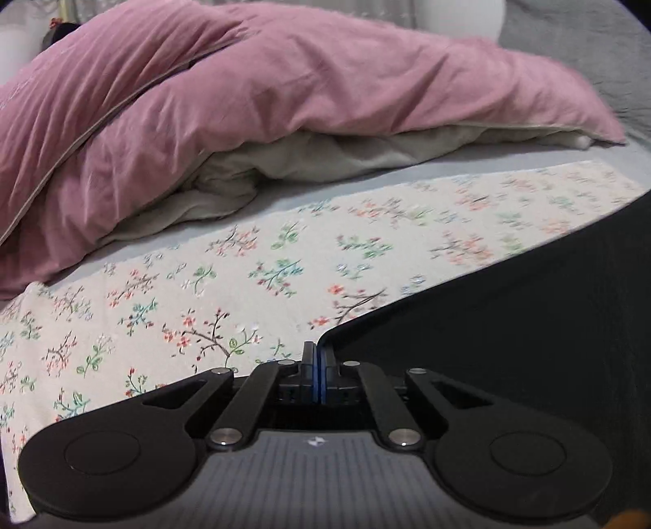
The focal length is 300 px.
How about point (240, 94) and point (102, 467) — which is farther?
point (240, 94)

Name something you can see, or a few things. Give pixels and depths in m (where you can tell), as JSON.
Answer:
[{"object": "floral-print cloth", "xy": [203, 293]}, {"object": "black fabric pants", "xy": [508, 325]}, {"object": "pink quilted duvet", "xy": [243, 94], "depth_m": 0.273}]

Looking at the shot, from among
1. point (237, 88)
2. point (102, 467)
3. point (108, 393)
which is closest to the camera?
point (102, 467)

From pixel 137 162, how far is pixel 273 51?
20.2 cm

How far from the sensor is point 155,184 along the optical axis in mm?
283

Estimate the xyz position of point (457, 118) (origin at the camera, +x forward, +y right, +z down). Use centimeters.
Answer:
(32.6, 17.5, -21.2)

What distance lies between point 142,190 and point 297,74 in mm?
220

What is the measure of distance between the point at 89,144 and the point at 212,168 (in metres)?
0.165

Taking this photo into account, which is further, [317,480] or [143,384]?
[143,384]

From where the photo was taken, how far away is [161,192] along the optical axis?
0.291 m

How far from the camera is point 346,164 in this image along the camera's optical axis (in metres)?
0.356

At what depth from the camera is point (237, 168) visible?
0.998ft

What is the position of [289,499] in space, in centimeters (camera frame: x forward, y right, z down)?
(4.2, -0.6, 3.8)

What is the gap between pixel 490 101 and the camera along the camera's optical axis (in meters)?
0.316

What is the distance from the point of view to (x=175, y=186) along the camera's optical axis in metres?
0.297

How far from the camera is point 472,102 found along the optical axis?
0.322m

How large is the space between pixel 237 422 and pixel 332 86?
14.38 inches

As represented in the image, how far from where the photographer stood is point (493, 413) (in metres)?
0.063
